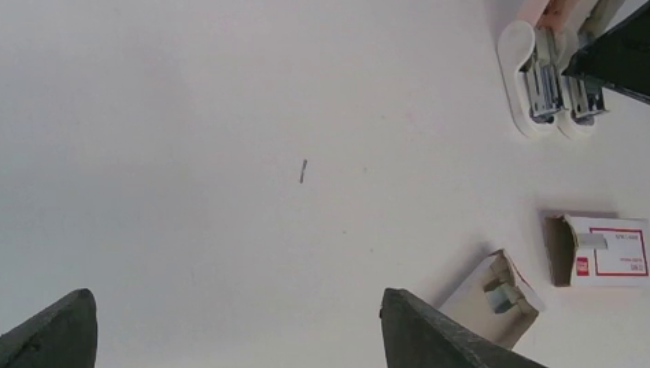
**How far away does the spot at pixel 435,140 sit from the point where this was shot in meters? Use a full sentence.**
The camera is separated from the spot at pixel 435,140 by 0.326 m.

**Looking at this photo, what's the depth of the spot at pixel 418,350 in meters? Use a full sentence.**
Measured from the camera, the spot at pixel 418,350 is 0.120 m away.

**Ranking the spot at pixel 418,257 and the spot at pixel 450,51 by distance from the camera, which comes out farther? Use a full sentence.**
Between the spot at pixel 418,257 and the spot at pixel 450,51, the greater distance from the camera belongs to the spot at pixel 450,51.

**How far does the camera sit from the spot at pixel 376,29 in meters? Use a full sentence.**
From the viewpoint of this photo, the spot at pixel 376,29 is 0.332 m away.

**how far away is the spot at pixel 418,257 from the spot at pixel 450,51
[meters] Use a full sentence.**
The Euclidean distance from the spot at pixel 450,51 to the spot at pixel 418,257 measures 0.127 m.

